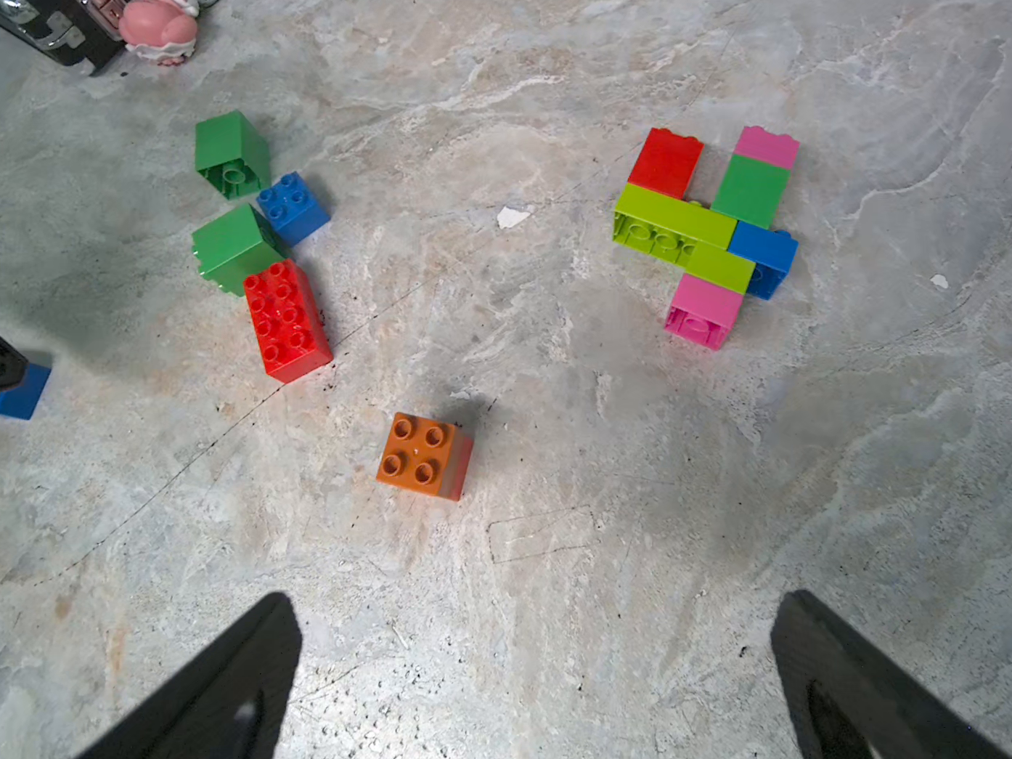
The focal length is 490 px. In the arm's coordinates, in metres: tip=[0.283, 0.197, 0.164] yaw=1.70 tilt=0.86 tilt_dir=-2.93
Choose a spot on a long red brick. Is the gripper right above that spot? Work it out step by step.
Long red brick: at (289, 320)
Spot straight below the gripper: (557, 582)
Offset right in the image ≈ -0.153 m
Offset up in the image ≈ 0.128 m
Image right, in the arm's axes = (cos(yaw), sin(yaw)) = (cos(1.70), sin(1.70)) = (-0.129, 0.992)
Image up, in the arm's axes = (-sin(yaw), cos(yaw)) = (-0.992, -0.129)
Move = offset right × image right + offset up × image up = -0.153 × (-0.129, 0.992) + 0.128 × (-0.992, -0.129) = (-0.107, -0.168) m
New position = tip + move = (0.283, 0.197) + (-0.107, -0.168) = (0.176, 0.029) m
Distance to move = √((-0.107)² + (-0.168)²) = 0.199 m
Lined up (within 0.02 m)? 0.199 ≥ 0.02, so no
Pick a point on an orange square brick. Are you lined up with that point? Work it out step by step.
Orange square brick: at (423, 455)
Spot straight below the gripper: (557, 582)
Offset right in the image ≈ -0.060 m
Offset up in the image ≈ 0.052 m
Image right, in the arm's axes = (cos(yaw), sin(yaw)) = (cos(1.70), sin(1.70)) = (-0.129, 0.992)
Image up, in the arm's axes = (-sin(yaw), cos(yaw)) = (-0.992, -0.129)
Move = offset right × image right + offset up × image up = -0.060 × (-0.129, 0.992) + 0.052 × (-0.992, -0.129) = (-0.044, -0.066) m
New position = tip + move = (0.283, 0.197) + (-0.044, -0.066) = (0.239, 0.131) m
Distance to move = √((-0.044)² + (-0.066)²) = 0.079 m
Lined up (within 0.02 m)? 0.079 ≥ 0.02, so no
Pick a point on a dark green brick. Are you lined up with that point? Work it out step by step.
Dark green brick: at (233, 245)
Spot straight below the gripper: (557, 582)
Offset right in the image ≈ -0.192 m
Offset up in the image ≈ 0.171 m
Image right, in the arm's axes = (cos(yaw), sin(yaw)) = (cos(1.70), sin(1.70)) = (-0.129, 0.992)
Image up, in the arm's axes = (-sin(yaw), cos(yaw)) = (-0.992, -0.129)
Move = offset right × image right + offset up × image up = -0.192 × (-0.129, 0.992) + 0.171 × (-0.992, -0.129) = (-0.145, -0.213) m
New position = tip + move = (0.283, 0.197) + (-0.145, -0.213) = (0.138, -0.016) m
Distance to move = √((-0.145)² + (-0.213)²) = 0.258 m
Lined up (within 0.02 m)? 0.258 ≥ 0.02, so no
